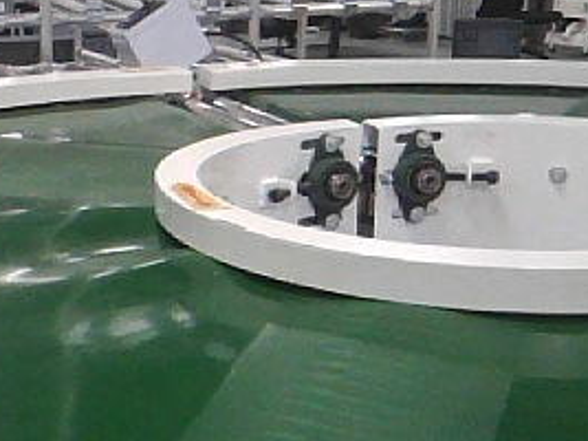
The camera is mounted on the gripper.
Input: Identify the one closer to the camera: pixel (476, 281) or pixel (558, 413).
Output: Pixel (558, 413).
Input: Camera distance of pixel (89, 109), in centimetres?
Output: 152 cm.
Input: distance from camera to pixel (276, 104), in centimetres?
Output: 159 cm.
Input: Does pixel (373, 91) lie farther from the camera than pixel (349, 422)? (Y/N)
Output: Y.
